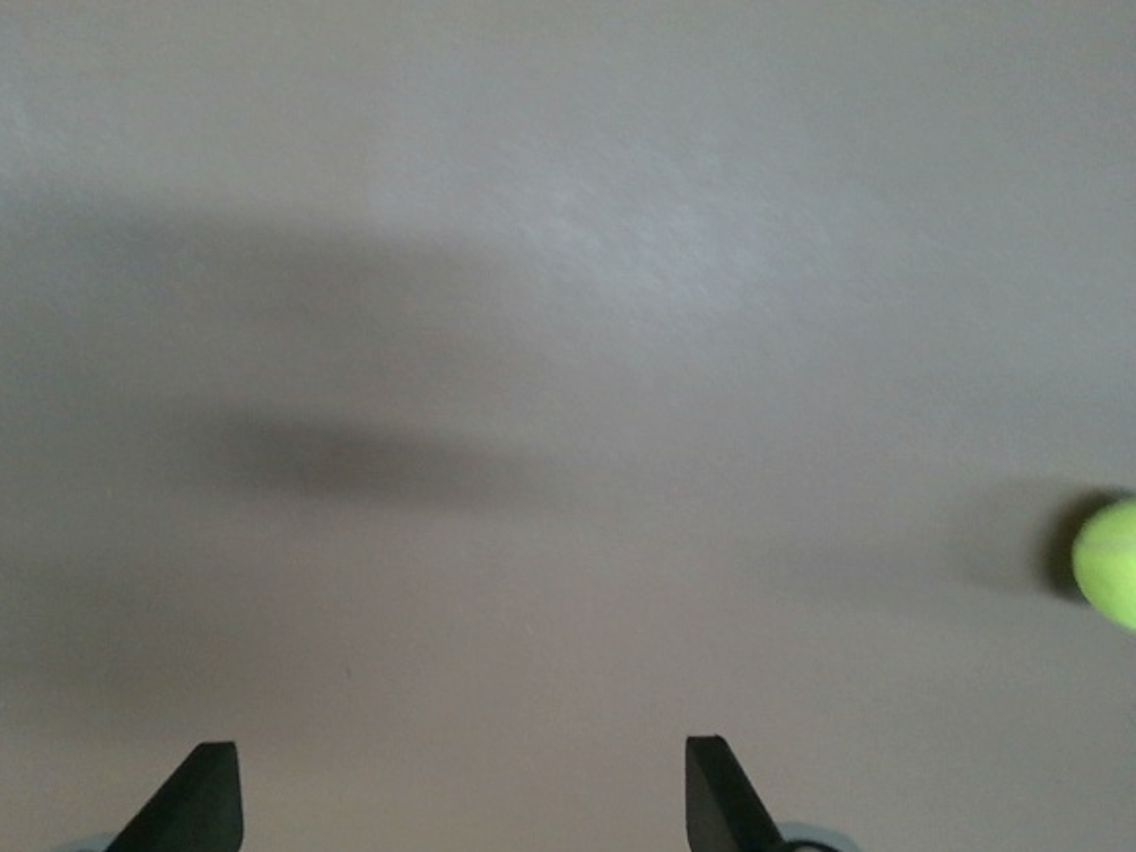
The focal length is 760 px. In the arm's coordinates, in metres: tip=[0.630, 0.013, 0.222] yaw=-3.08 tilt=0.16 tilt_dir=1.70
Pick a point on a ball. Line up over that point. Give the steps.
Ball: pixel (1103, 553)
Going straight down, the gripper lands at: (482, 473)
Offset right in the picture ≈ 0.298 m
Offset up in the picture ≈ -0.034 m
Picture right, in the arm's axes = (cos(yaw), sin(yaw)) = (cos(-3.08), sin(-3.08)) = (-0.998, -0.062)
Picture up, in the arm's axes = (-sin(yaw), cos(yaw)) = (0.062, -0.998)
Move = offset right × picture right + offset up × picture up = 0.298 × (-0.998, -0.062) + (-0.034) × (0.062, -0.998) = (-0.300, 0.015) m
Target = tip + move = (0.630, 0.013) + (-0.300, 0.015) = (0.330, 0.028) m
Distance to move = √((-0.300)² + 0.015²) = 0.300 m
Already lined up (within 0.02 m)? 0.300 ≥ 0.02, so no
